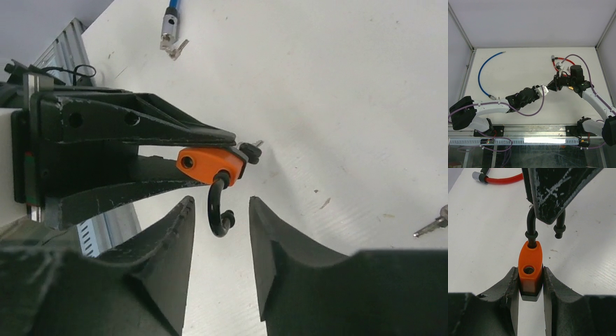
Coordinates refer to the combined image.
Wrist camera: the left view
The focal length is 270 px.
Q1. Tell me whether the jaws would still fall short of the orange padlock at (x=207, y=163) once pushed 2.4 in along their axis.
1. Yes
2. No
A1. 2

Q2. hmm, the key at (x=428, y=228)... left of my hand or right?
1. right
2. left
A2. 1

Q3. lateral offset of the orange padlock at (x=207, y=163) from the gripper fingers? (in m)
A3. 0.010 m to the left.

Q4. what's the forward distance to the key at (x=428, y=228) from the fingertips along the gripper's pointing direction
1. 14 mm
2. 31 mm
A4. 2

